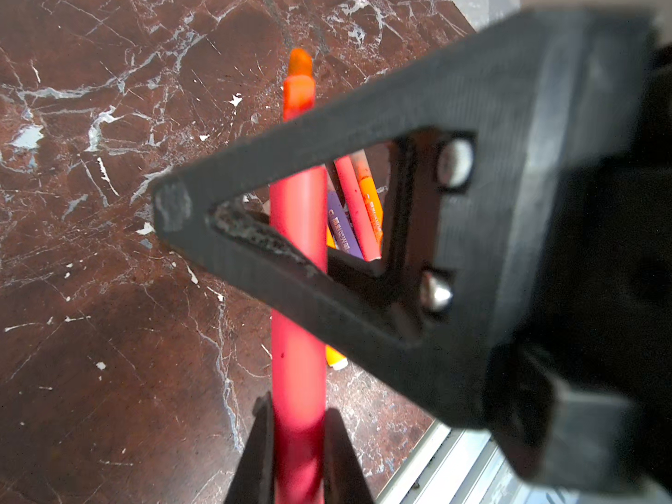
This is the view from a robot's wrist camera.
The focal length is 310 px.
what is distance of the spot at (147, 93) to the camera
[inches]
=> 9.5
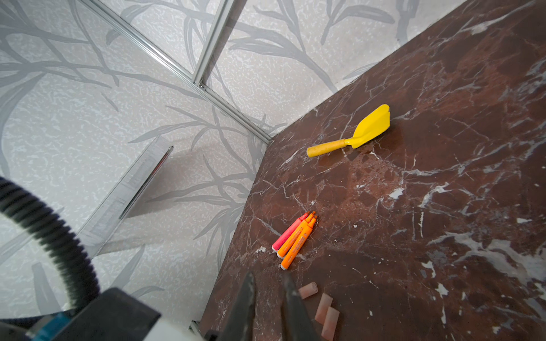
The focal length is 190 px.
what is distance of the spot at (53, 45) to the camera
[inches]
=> 23.4
